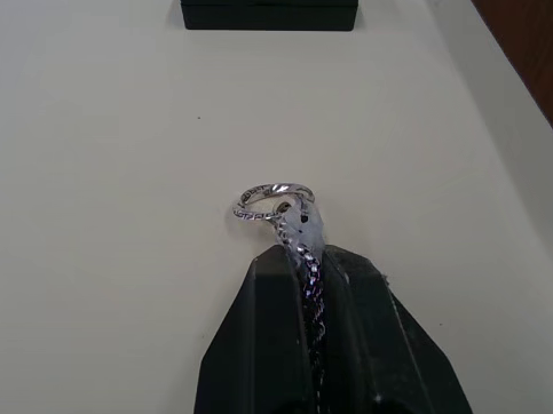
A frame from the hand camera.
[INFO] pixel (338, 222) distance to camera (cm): 12
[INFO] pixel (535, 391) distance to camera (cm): 9
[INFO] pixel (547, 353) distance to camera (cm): 10
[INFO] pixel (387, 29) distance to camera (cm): 19
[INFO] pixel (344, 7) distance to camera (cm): 18
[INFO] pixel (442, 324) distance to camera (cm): 10
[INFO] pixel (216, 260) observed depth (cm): 11
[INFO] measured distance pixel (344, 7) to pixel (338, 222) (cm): 11
